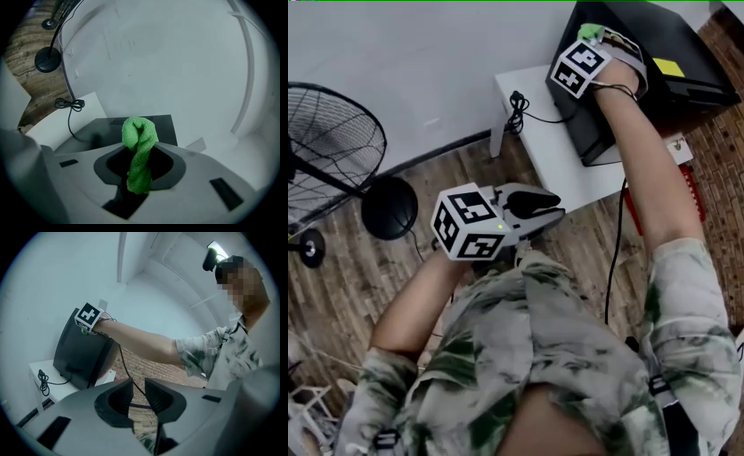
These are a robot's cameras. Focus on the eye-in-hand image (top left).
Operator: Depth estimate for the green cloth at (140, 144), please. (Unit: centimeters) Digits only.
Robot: 7.8
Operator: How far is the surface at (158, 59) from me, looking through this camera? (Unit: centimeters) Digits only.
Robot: 34.1
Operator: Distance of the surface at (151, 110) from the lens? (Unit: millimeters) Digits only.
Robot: 524
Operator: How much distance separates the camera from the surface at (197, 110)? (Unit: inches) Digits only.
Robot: 16.7
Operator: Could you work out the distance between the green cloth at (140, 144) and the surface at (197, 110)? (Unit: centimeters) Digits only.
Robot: 57.3
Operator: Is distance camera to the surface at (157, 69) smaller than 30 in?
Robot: Yes.
